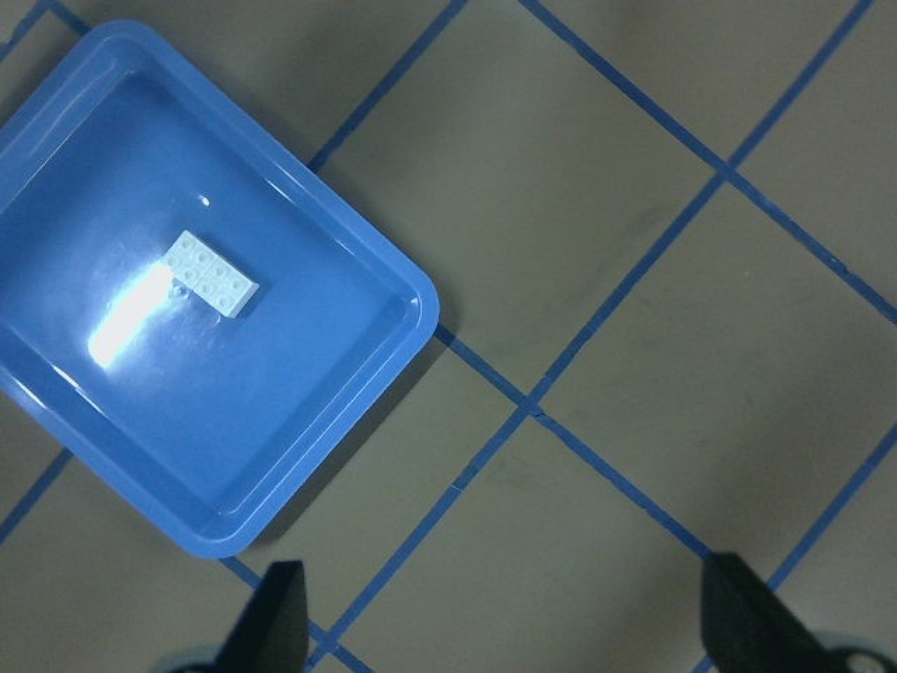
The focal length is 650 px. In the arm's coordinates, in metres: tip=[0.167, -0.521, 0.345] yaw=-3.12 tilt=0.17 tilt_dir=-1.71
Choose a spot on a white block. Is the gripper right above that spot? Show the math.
White block: at (216, 281)
Spot straight below the gripper: (457, 437)
Error right in the image ≈ -0.175 m
Error up in the image ≈ 0.122 m
Image right, in the arm's axes = (cos(yaw), sin(yaw)) = (cos(-3.12), sin(-3.12)) = (-1.000, -0.022)
Image up, in the arm's axes = (-sin(yaw), cos(yaw)) = (0.022, -1.000)
Move = error right · image right + error up · image up = -0.175 · (-1.000, -0.022) + 0.122 · (0.022, -1.000) = (0.178, -0.118) m
Target = tip + move = (0.167, -0.521) + (0.178, -0.118) = (0.345, -0.639) m
Distance to move = √(0.178² + (-0.118)²) = 0.214 m
Lined up (within 0.02 m)? 0.214 ≥ 0.02, so no
